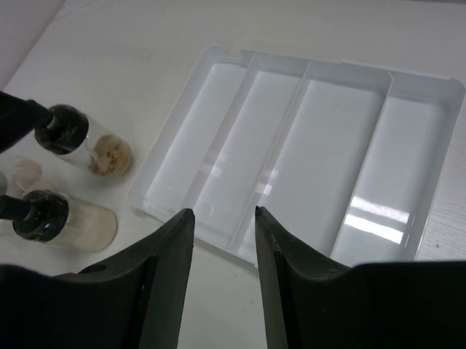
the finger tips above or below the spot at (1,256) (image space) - Above.
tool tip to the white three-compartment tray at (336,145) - 24.6 centimeters.
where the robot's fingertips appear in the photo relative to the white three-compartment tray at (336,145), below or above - Below.
